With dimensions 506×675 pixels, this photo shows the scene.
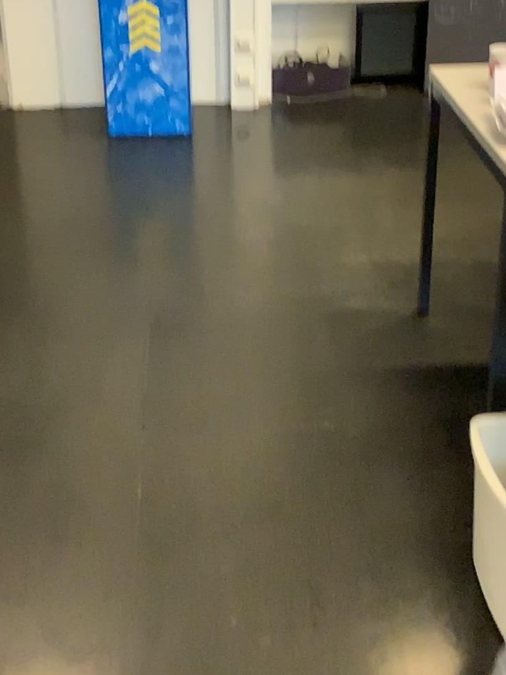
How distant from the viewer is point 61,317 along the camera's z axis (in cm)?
326

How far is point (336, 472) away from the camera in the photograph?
2558 millimetres

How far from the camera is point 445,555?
2304mm

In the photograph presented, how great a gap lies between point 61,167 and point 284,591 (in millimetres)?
2621

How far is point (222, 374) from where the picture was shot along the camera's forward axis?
117 inches

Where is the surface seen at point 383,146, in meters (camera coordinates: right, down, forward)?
(0.55, -0.80, 4.57)

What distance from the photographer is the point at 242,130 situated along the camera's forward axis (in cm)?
478

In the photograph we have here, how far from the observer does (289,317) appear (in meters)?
3.25

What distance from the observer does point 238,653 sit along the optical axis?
209cm

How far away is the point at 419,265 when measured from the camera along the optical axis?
3152 millimetres

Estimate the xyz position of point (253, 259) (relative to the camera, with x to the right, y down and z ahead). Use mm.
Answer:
(1, -253, 3608)

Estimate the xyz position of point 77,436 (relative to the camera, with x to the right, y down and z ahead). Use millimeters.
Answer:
(-424, 235, 2715)

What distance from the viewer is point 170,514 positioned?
2.44 metres
